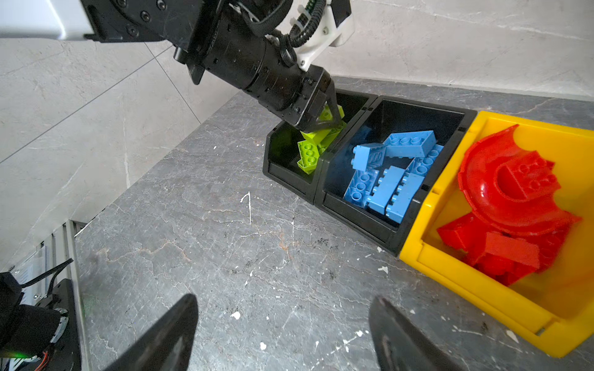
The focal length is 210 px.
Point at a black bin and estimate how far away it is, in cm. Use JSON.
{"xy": [394, 115], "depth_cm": 30.6}
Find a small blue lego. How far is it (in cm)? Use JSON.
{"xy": [370, 153], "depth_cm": 28.1}
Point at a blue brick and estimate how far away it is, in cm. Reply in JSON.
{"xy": [411, 144], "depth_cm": 29.7}
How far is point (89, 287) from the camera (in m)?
0.397
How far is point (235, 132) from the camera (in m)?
0.548
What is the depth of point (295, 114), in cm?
25.1
